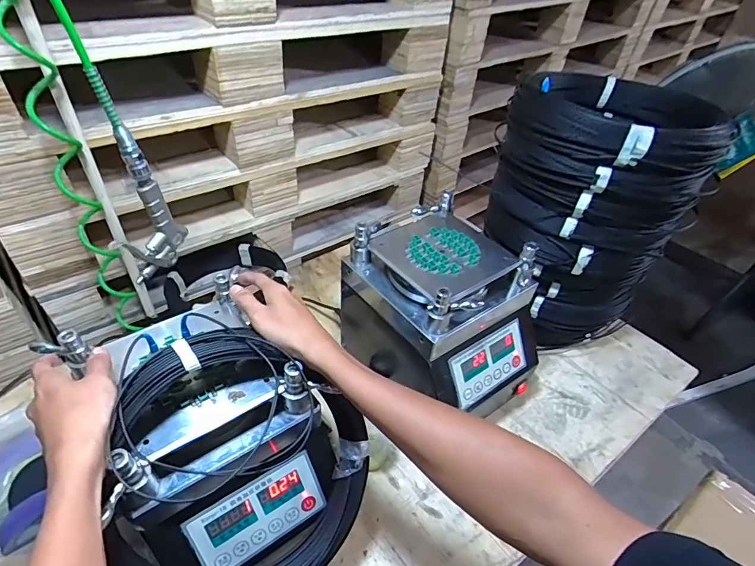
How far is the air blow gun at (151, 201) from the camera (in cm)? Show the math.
Endpoints: (113, 130), (179, 246)
True size ~ 16.2 cm
Apparent size = sqrt((179 - 113)**2 + (246 - 130)**2) = 133 px
Focal length ~ 420 px
Distance from the camera = focal length * true size / apparent size = 420 * 16.2 / 133 = 51.2 cm
